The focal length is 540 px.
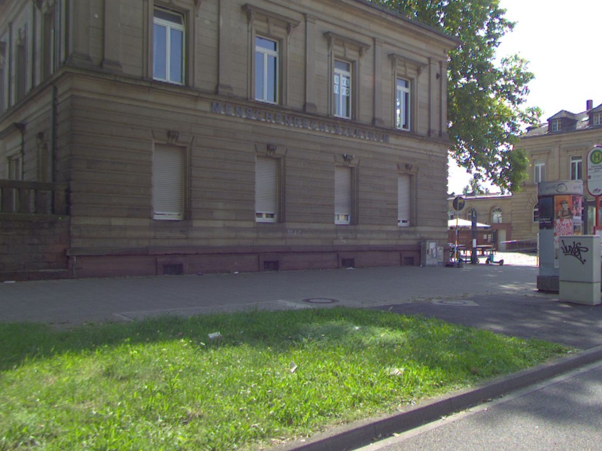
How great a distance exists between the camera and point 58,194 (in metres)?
14.0

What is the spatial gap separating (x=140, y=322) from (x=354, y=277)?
913cm

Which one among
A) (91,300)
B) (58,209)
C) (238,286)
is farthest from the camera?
(58,209)

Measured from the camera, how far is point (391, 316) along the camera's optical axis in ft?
26.4

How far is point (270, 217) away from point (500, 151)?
19.5m

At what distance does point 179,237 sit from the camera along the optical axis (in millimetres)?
15935

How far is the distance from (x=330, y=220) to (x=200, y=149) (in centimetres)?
555

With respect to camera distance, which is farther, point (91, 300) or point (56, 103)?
point (56, 103)

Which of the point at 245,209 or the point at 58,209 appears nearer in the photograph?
the point at 58,209

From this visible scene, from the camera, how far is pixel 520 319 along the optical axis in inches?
353

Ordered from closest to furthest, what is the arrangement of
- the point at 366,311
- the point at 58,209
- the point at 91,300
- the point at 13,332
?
the point at 13,332 < the point at 366,311 < the point at 91,300 < the point at 58,209

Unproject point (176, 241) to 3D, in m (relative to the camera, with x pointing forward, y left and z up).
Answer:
(15.89, 3.60, -0.44)

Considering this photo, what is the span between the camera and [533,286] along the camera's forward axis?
14.8m

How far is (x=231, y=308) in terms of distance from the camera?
8.70 meters

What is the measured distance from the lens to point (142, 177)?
50.1 feet

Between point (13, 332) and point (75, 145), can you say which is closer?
point (13, 332)

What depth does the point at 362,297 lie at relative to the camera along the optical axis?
1152 centimetres

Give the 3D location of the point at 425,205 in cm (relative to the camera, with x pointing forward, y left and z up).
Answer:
(2284, -530, 81)

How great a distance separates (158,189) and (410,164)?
35.1 ft

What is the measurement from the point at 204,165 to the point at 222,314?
29.3 feet

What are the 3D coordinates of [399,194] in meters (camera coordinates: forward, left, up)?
(22.36, -4.09, 1.21)

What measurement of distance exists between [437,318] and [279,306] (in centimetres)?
295

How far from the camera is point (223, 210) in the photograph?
16823 mm
